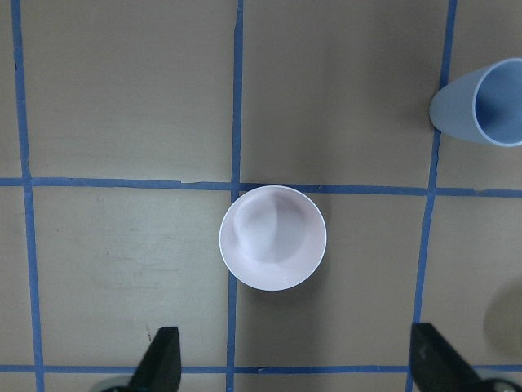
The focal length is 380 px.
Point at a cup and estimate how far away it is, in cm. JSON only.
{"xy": [492, 110], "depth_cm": 41.7}
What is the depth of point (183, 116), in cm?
43.5
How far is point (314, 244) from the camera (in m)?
0.44
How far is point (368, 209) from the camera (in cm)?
46.6
